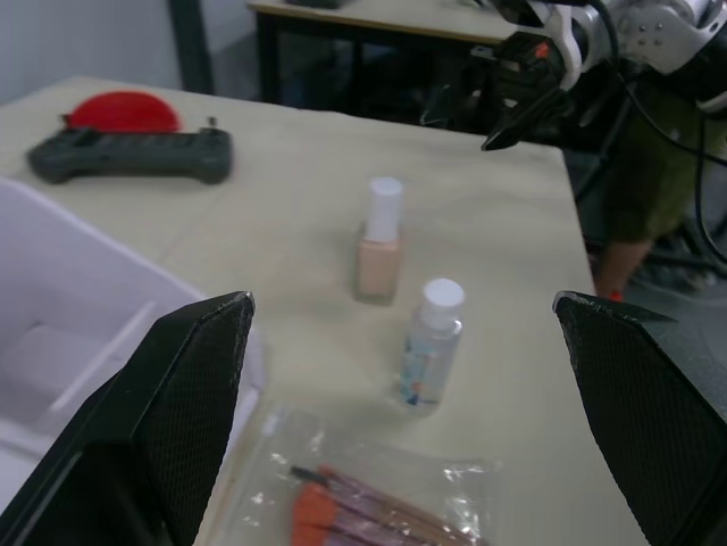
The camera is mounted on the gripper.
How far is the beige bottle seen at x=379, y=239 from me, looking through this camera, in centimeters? 34.5 cm
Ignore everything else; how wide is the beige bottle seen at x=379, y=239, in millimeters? 32 mm
